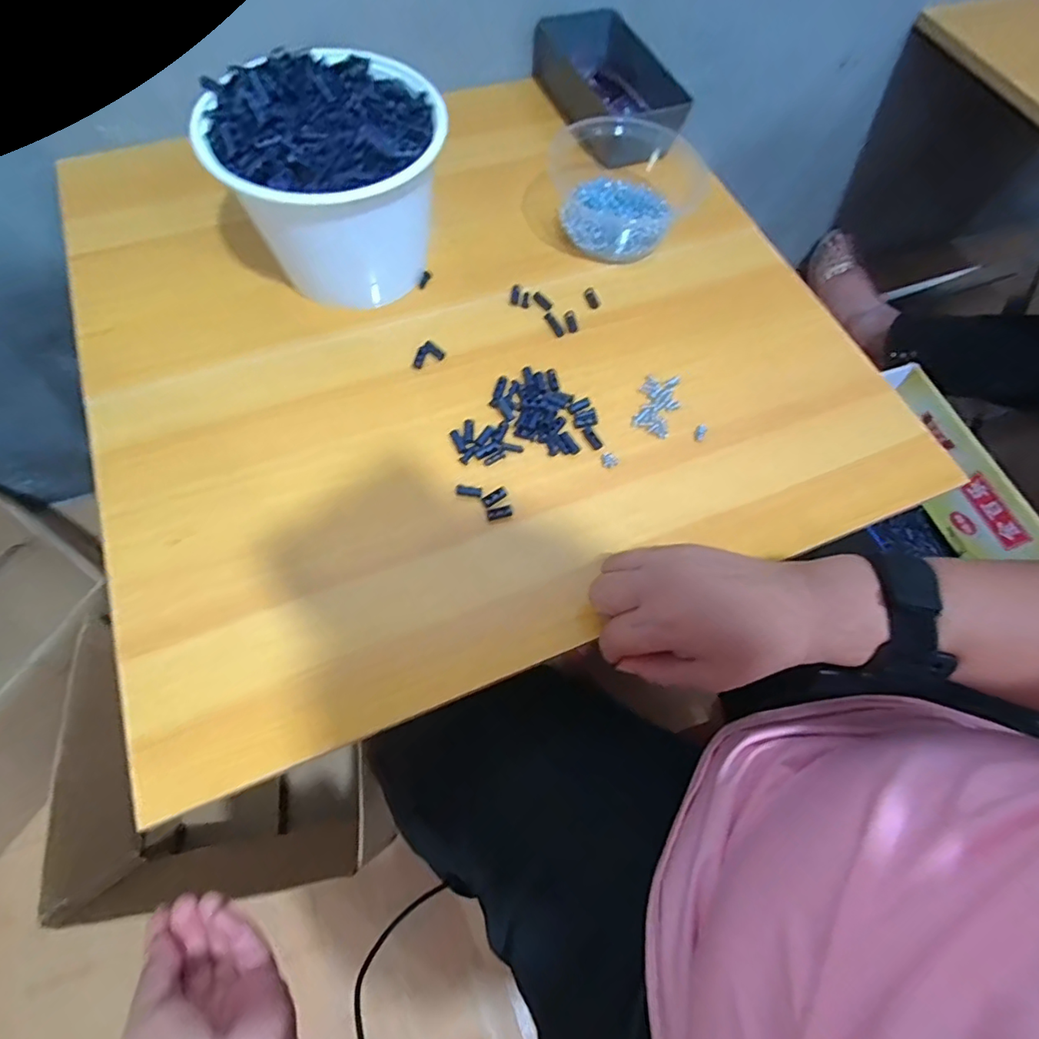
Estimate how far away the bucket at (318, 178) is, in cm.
41.9
